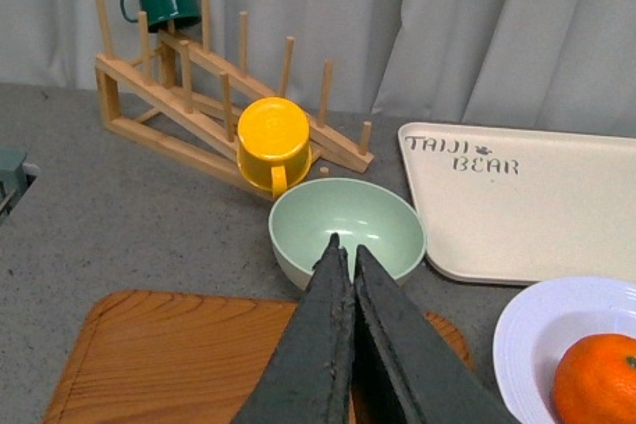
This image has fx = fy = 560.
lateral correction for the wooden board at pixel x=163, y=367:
10.2 cm to the left.
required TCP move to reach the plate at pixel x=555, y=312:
21.0 cm to the right, 26.7 cm down and 25.1 cm forward.
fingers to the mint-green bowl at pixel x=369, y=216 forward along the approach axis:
35.8 cm.
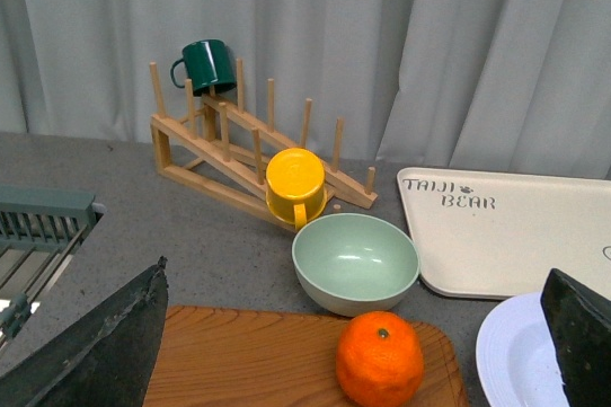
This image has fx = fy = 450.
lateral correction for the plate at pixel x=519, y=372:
18.4 cm to the right.
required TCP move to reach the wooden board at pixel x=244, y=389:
6.7 cm to the left, 27.2 cm down and 17.7 cm forward.
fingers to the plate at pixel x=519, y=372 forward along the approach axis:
20.0 cm.
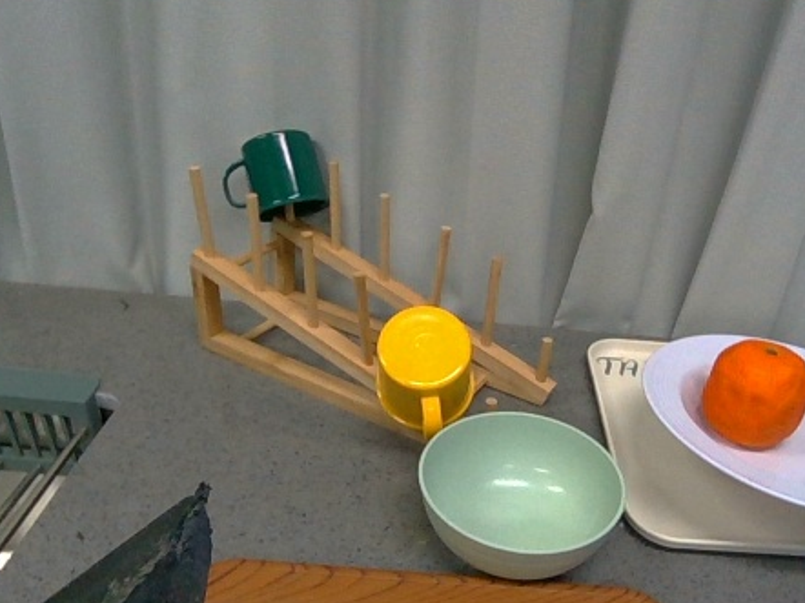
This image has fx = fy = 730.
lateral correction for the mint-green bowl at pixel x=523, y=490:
5.1 cm to the right.
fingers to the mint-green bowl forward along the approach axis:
34.7 cm.
